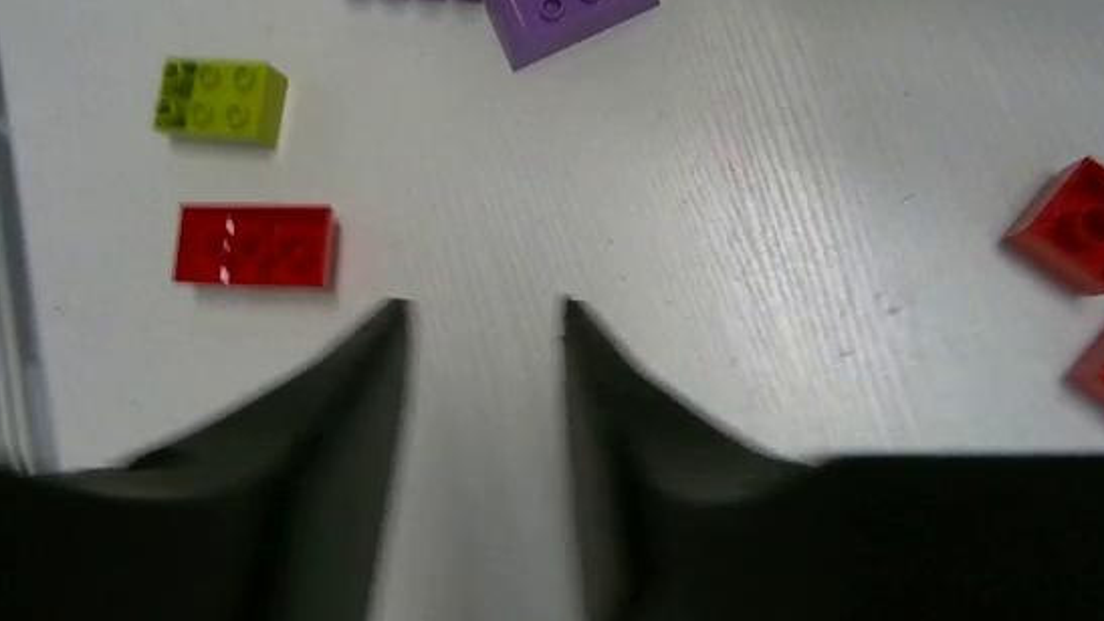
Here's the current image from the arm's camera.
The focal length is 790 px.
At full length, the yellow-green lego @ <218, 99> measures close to 2.0 inches.
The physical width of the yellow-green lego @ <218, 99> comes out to 1.3 inches.
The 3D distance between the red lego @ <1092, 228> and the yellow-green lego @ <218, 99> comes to 12.5 inches.
